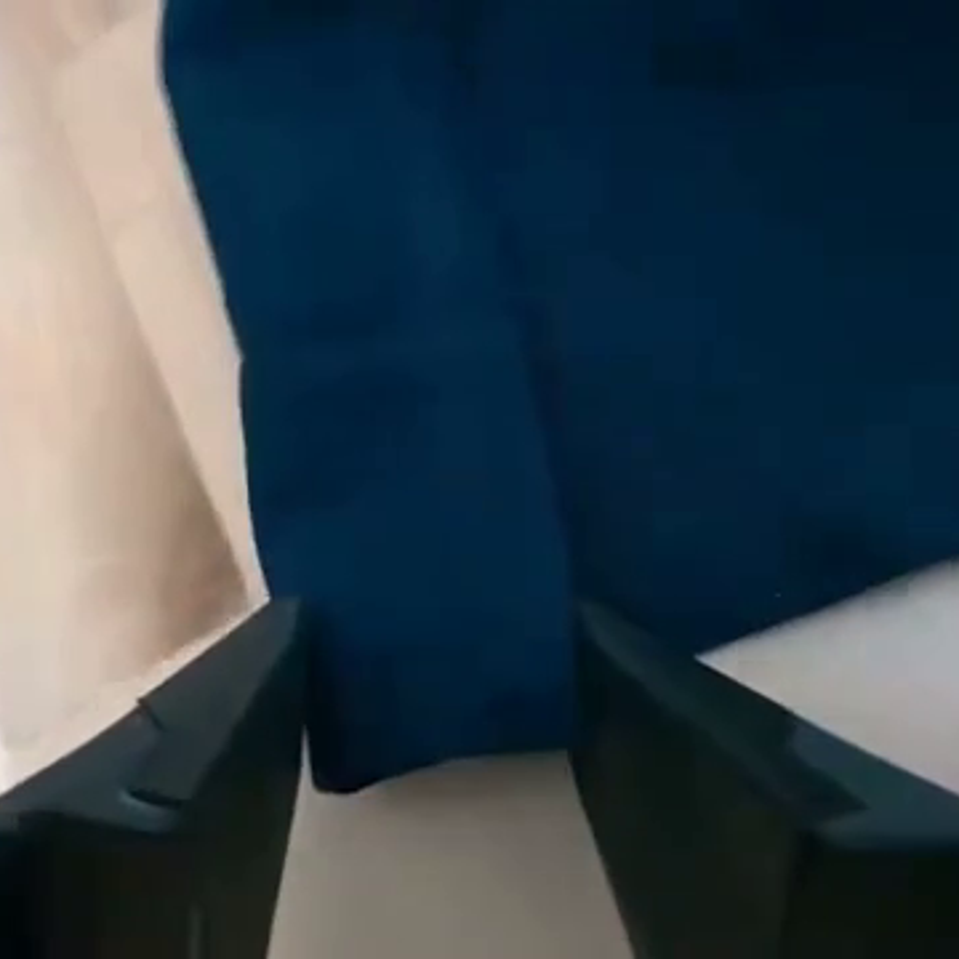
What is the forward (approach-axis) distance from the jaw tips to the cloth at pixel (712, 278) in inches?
0.8 in
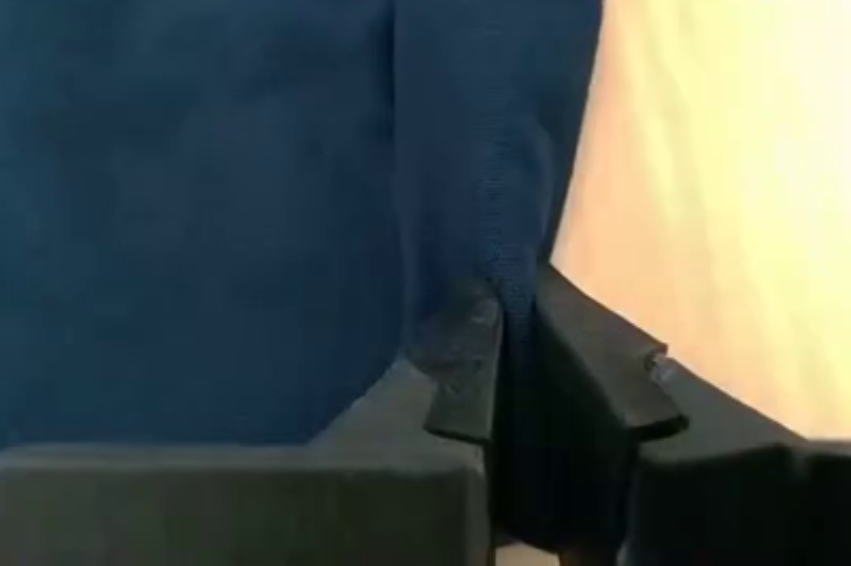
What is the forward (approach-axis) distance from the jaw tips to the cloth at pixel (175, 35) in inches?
1.7 in
